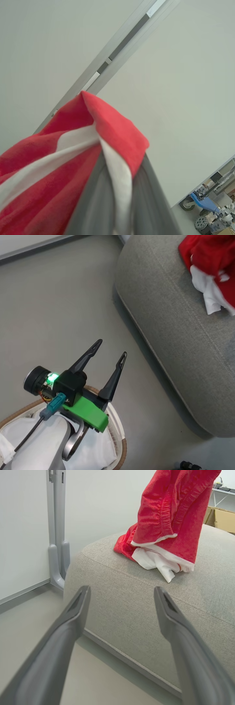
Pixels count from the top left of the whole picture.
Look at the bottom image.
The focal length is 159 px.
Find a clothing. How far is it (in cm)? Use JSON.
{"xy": [169, 519], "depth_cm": 29.0}
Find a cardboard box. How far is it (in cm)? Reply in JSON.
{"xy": [228, 520], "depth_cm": 153.0}
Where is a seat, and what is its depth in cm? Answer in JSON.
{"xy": [126, 609], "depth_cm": 37.3}
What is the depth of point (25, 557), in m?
0.577
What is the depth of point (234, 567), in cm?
45.7
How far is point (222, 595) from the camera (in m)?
0.337
